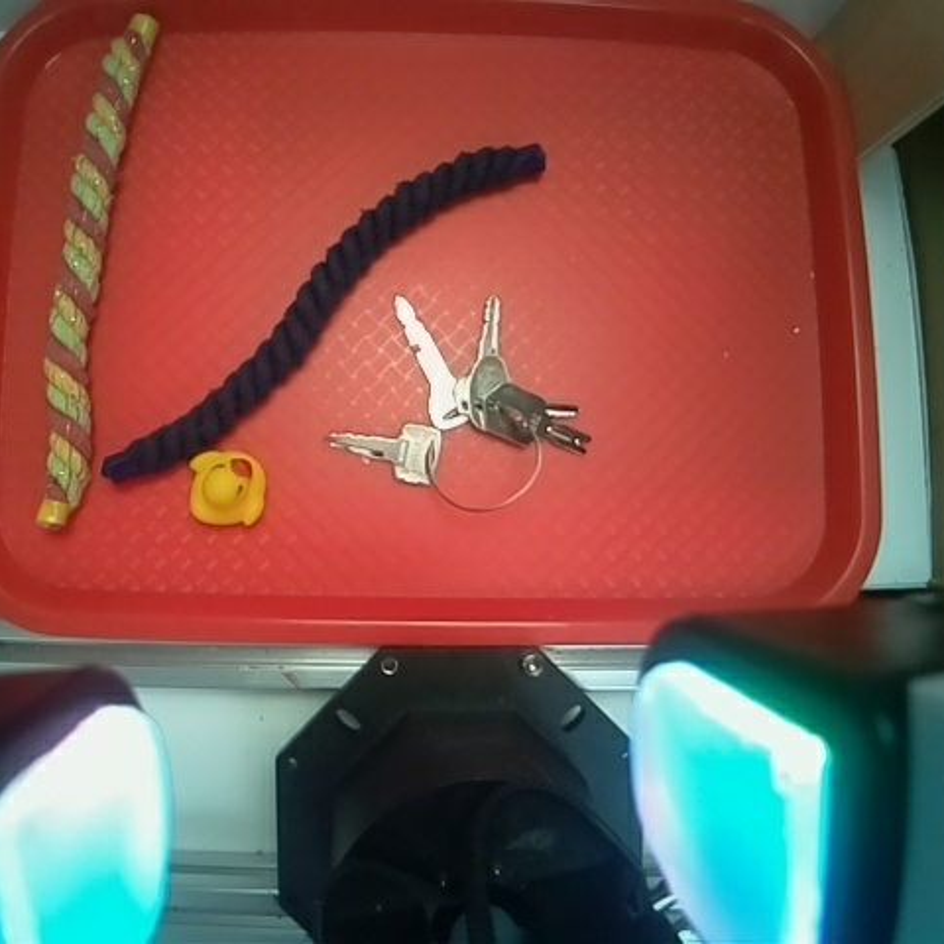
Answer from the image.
Pretend the robot grabs the yellow rubber duck and brings it to the red tray located at [734, 531]. Does the gripper carry it left or right in the frame? Format: JSON

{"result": "right"}

Is the yellow rubber duck narrow enough to fit in a gripper that opens to 1 cm? Format: JSON

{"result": false}

